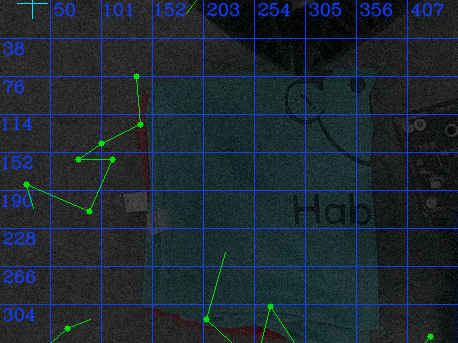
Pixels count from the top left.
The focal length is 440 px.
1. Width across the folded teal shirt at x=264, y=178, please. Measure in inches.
6.7
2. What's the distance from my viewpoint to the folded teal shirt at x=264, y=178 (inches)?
10.8
